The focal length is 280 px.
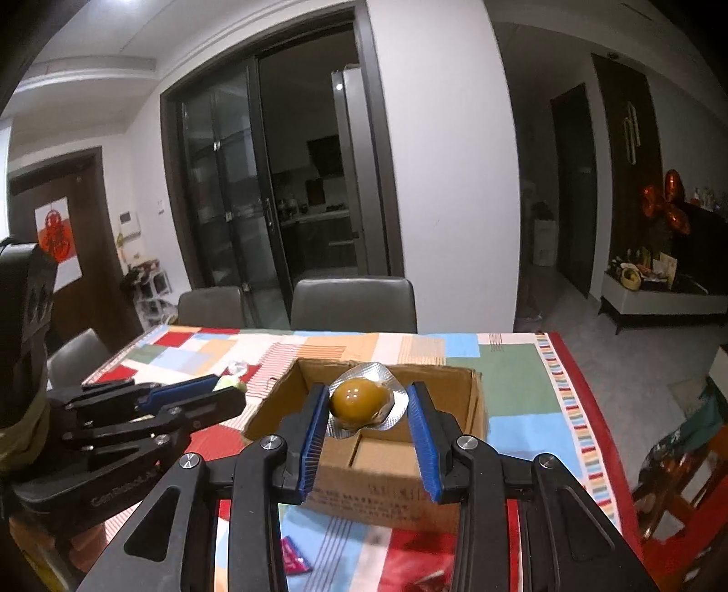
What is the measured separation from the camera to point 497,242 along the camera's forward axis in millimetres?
1232

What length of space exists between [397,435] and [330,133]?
3579 millimetres

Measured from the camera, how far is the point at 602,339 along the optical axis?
1555 millimetres

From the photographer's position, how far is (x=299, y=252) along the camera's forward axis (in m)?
3.640

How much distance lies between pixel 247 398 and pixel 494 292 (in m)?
1.259

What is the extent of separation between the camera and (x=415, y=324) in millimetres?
722

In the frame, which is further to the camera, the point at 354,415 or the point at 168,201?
the point at 168,201

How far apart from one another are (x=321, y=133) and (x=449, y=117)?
2.587 meters

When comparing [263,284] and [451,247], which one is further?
[263,284]

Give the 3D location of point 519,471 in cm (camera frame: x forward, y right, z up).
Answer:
(6.4, 4.4, -4.6)

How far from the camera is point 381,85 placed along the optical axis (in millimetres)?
998

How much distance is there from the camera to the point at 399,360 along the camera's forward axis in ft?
1.932

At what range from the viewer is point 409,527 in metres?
0.248

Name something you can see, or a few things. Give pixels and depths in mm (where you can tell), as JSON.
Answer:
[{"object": "blister-packed amber ball", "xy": [362, 401], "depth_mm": 111}, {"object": "pink wrapper", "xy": [296, 558]}, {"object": "green candy", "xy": [230, 382]}, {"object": "dark glass sliding door", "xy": [237, 182]}, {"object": "open box", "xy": [473, 401]}, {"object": "tabletop", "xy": [514, 396], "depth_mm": 435}]

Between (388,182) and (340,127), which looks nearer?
(388,182)

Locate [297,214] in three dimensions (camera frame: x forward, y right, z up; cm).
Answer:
(359.6, -96.9, 135.9)

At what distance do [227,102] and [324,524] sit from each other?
206.1cm

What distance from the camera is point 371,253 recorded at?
1612 mm
